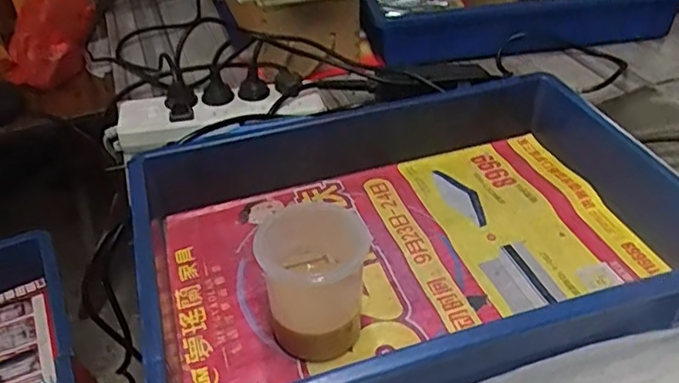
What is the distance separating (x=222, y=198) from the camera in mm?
557

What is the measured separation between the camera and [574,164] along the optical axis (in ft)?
1.918

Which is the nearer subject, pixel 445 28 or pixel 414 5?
pixel 445 28

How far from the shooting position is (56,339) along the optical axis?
2.486ft

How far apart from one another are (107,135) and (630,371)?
53.2 centimetres

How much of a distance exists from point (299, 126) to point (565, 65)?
0.373m

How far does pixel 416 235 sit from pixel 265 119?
19.6 cm

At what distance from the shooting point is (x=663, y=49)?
0.754 meters

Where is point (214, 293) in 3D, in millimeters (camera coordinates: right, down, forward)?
(-101, 83, 487)

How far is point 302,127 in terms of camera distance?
54.7cm

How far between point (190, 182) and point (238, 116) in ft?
0.322

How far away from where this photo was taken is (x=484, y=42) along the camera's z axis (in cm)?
74.4

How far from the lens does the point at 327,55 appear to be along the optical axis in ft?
2.425

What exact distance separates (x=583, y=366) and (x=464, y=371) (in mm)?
94

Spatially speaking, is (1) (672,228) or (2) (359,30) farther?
(2) (359,30)

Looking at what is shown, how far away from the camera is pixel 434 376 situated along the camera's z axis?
0.377 metres

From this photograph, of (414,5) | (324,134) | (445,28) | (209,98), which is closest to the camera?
(324,134)

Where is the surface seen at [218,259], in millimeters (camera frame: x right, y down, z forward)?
(-102, 57, 510)

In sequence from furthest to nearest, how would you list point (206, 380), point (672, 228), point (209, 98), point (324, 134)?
point (209, 98) → point (324, 134) → point (672, 228) → point (206, 380)

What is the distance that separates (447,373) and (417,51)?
0.453 metres

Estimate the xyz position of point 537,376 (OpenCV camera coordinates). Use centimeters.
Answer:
(13.6, 12.7, 41.2)

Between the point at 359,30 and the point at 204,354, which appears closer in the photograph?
the point at 204,354

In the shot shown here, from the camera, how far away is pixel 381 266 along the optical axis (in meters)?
0.504
